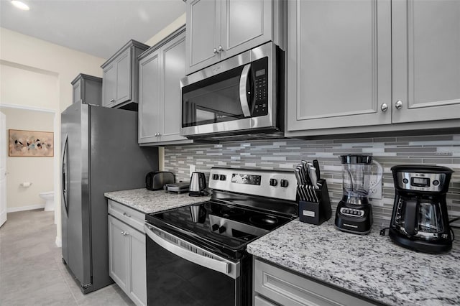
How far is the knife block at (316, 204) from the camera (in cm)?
117.5
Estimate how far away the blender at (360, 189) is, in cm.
107.2
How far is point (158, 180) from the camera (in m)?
2.287
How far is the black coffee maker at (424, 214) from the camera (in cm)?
84.1
